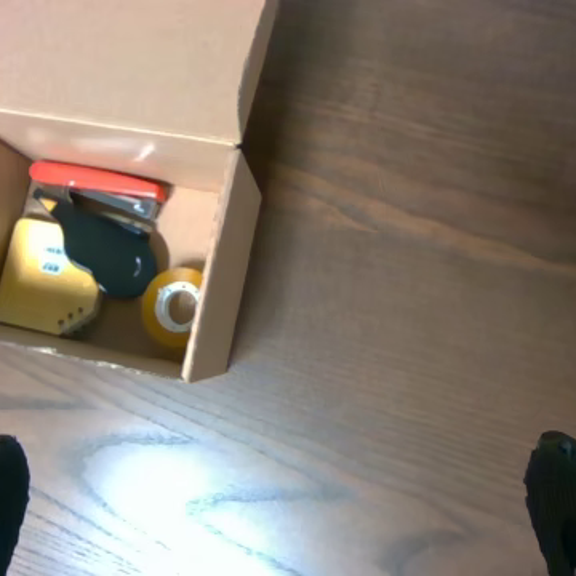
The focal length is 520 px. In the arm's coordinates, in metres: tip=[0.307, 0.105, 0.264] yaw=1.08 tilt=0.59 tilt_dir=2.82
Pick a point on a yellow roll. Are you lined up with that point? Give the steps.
Yellow roll: pixel (176, 280)
Spot straight below the gripper: (317, 395)
Offset right in the picture ≈ -0.098 m
Offset up in the picture ≈ 0.079 m
Picture right, in the arm's axes = (cos(yaw), sin(yaw)) = (cos(1.08), sin(1.08)) = (0.471, 0.882)
Picture up, in the arm's axes = (-sin(yaw), cos(yaw)) = (-0.882, 0.471)
Move = offset right · picture right + offset up · picture up = -0.098 · (0.471, 0.882) + 0.079 · (-0.882, 0.471) = (-0.116, -0.049) m
Goal = tip + move = (0.307, 0.105) + (-0.116, -0.049) = (0.191, 0.056) m
Distance to move = √((-0.116)² + (-0.049)²) = 0.126 m
Lined up (within 0.02 m)? 0.126 ≥ 0.02, so no
